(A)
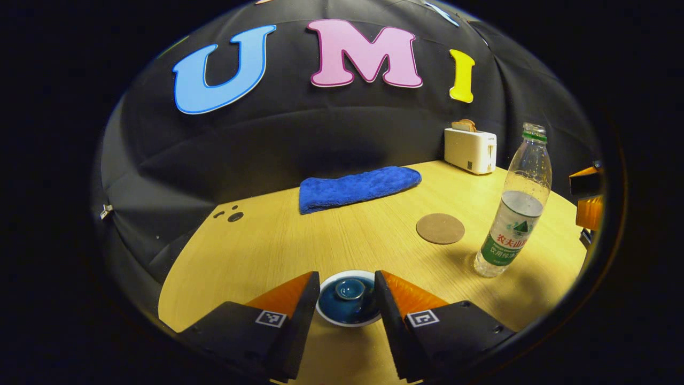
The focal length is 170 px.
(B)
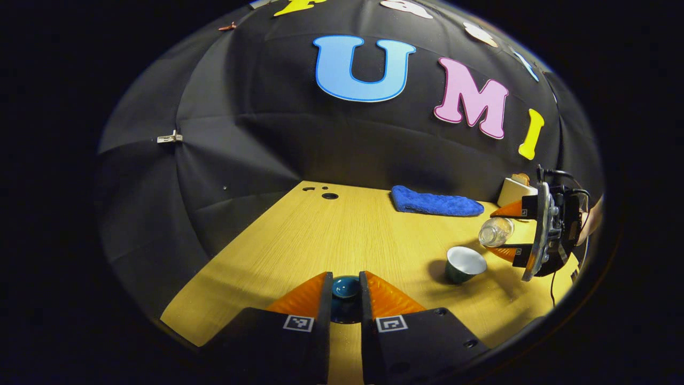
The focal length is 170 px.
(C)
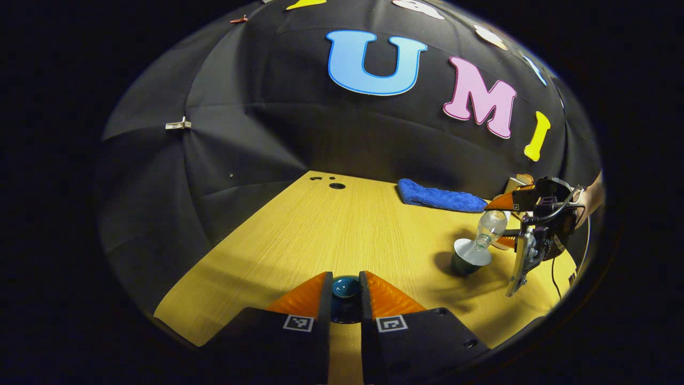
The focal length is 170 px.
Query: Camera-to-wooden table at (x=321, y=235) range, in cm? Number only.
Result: 30.1
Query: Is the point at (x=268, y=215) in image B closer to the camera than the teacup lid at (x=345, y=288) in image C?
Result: no
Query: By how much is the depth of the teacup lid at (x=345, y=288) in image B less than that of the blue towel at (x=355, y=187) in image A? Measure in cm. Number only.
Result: 33.0
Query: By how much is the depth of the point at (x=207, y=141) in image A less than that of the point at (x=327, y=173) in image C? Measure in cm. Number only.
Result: 30.3
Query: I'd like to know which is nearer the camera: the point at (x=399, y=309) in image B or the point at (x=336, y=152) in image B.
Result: point at (x=399, y=309) in image B
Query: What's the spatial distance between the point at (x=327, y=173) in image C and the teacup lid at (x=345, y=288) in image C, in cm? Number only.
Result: 56.8
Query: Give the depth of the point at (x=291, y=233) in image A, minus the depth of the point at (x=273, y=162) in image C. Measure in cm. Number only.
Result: -25.5
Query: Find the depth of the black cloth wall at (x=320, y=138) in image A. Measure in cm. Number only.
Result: 44.6
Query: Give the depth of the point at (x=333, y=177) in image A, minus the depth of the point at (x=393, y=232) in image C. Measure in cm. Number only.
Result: 19.5
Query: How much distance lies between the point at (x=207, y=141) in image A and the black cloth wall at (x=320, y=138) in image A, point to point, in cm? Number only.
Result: 33.8
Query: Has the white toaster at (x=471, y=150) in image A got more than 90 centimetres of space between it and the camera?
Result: no
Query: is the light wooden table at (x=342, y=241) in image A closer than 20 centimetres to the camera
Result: no
